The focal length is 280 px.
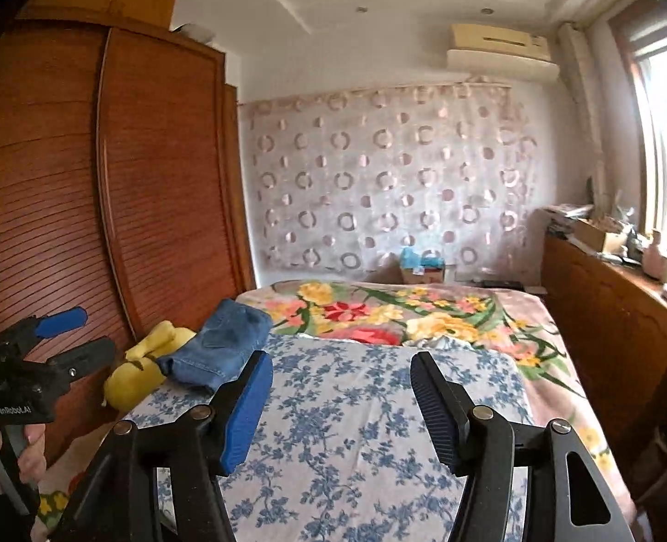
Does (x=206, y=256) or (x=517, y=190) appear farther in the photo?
(x=517, y=190)

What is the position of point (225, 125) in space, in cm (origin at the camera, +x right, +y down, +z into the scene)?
(-52.5, -71.7, 119.3)

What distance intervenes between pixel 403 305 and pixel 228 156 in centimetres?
109.4

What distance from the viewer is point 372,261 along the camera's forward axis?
7.161ft

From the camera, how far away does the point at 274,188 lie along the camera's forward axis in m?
2.172

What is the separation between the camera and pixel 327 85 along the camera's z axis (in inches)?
72.43

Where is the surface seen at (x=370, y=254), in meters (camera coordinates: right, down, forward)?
(0.279, -0.130, 2.170)

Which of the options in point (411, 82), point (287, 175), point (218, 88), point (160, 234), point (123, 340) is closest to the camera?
point (123, 340)

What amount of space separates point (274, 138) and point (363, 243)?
1.093 meters

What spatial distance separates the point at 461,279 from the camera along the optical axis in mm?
2013

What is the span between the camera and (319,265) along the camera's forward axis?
2.288 m

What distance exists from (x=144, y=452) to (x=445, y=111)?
2.226 meters

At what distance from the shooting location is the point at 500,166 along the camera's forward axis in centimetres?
171.7

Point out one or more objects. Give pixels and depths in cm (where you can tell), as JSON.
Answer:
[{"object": "blue floral sheet", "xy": [344, 433]}, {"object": "bright flowered blanket", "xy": [390, 313], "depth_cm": 117.8}, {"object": "wooden cabinet", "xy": [620, 322]}, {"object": "wooden wardrobe", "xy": [114, 203], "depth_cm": 65.3}]

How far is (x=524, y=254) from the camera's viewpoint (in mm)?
1838

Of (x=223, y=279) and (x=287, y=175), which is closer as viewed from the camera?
(x=223, y=279)

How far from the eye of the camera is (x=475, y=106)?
5.369ft

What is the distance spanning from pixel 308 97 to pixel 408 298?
1.663 metres
